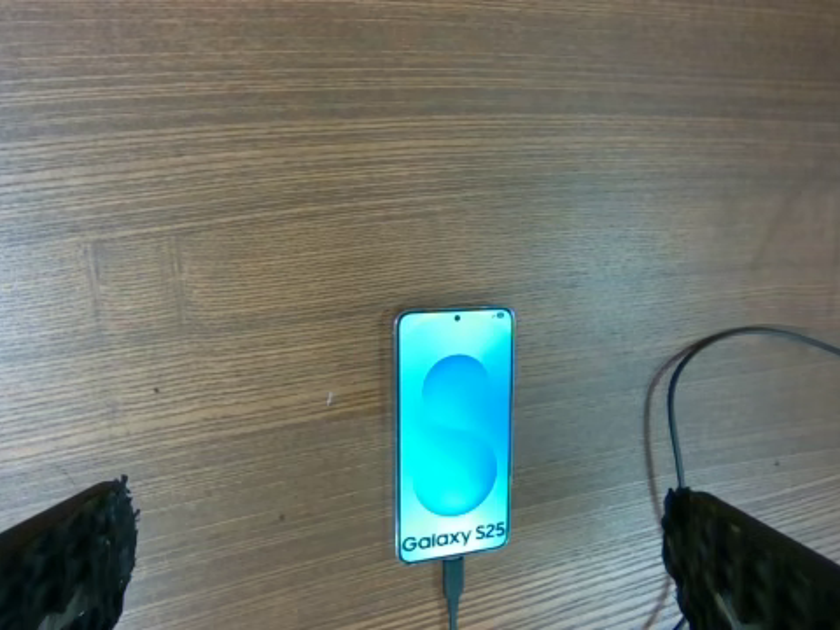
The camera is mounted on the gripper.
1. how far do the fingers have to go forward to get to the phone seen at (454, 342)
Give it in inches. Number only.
8.0
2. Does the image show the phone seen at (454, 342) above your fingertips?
yes
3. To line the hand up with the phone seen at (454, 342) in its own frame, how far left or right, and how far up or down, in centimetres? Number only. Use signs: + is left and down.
(-2.4, 7.7)
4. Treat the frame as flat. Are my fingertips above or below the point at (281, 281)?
below
